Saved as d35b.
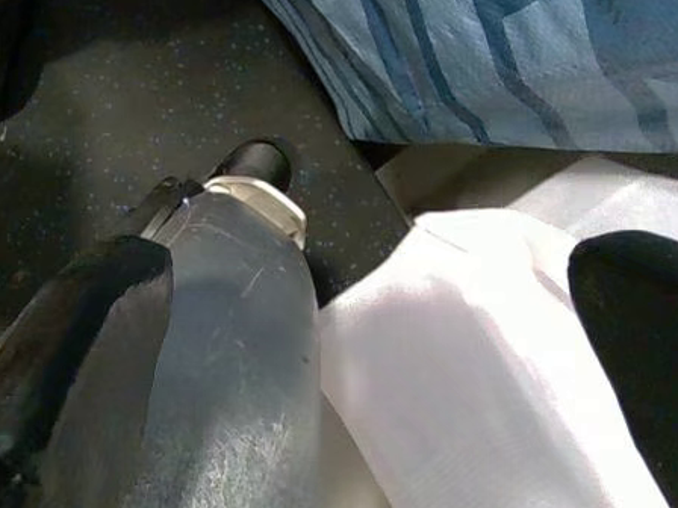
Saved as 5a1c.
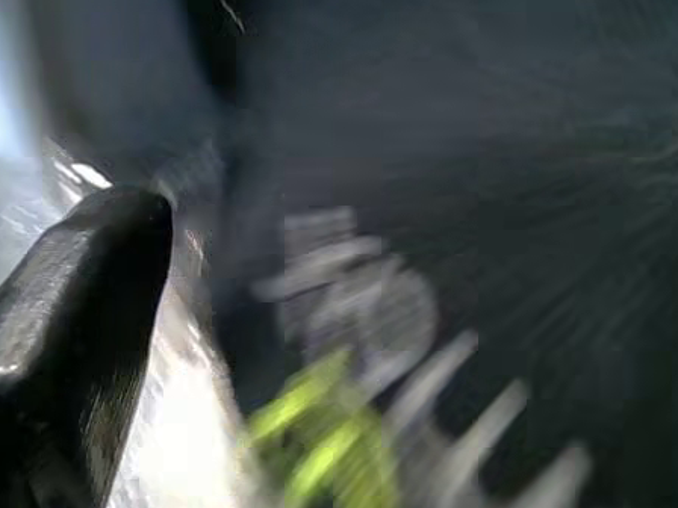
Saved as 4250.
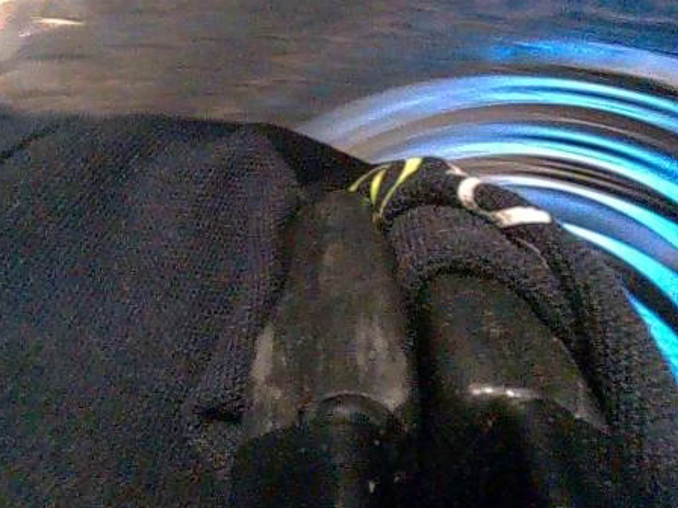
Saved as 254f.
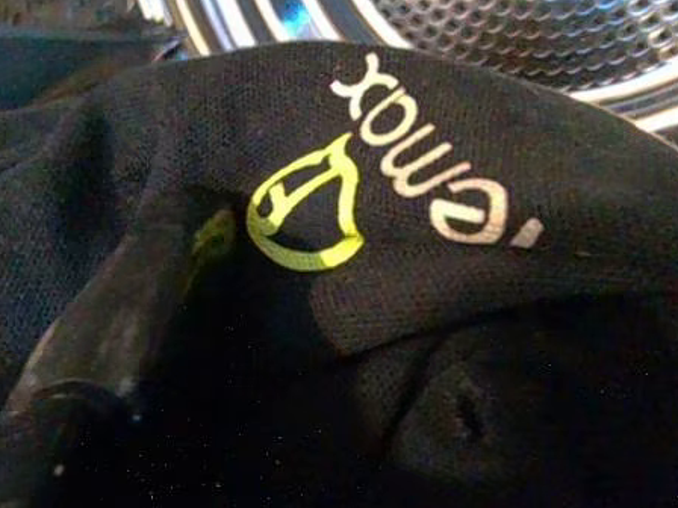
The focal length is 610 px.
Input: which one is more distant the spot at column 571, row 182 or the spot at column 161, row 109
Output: The spot at column 161, row 109
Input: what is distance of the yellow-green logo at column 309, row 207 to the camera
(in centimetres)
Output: Around 9.0cm
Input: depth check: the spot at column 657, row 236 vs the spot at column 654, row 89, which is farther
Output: The spot at column 654, row 89
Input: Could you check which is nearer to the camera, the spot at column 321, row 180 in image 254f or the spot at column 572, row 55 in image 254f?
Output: The spot at column 321, row 180 in image 254f
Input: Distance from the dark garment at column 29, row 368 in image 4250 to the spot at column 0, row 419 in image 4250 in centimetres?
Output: Around 0.8cm
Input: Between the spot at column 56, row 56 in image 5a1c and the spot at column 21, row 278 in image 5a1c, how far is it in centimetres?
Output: Around 21.3cm
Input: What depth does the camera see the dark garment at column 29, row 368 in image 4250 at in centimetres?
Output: Around 7.8cm
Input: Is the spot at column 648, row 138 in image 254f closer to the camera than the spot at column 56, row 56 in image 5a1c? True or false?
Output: True
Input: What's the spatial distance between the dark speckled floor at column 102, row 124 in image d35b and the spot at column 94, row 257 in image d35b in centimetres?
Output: Around 56.5cm
